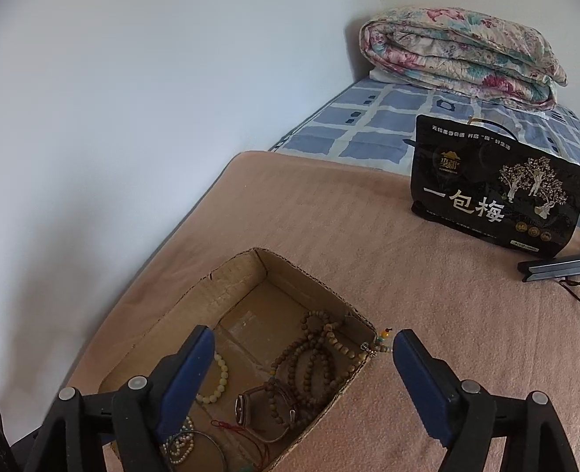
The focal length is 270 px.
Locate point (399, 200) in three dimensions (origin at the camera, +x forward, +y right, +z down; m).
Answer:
(0.386, 0.166, -0.056)

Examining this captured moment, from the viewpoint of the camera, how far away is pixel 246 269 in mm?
304

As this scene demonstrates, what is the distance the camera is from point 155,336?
0.248 metres

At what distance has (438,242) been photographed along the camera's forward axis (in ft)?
1.057

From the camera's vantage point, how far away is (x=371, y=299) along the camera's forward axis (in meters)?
0.290

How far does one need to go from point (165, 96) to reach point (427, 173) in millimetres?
404

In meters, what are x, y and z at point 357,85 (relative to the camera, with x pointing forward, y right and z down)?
(0.857, 0.240, -0.553)

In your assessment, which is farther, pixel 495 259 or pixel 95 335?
pixel 95 335

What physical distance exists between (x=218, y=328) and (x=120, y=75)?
37.8cm

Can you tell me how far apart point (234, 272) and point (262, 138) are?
0.399m

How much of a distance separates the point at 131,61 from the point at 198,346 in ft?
1.349

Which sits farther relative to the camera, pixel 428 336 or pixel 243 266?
pixel 243 266

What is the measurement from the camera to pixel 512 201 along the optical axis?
0.806ft

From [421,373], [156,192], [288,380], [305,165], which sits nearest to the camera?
[421,373]

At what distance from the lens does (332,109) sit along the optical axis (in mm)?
725

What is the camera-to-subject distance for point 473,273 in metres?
0.279

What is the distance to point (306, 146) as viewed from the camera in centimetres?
57.6
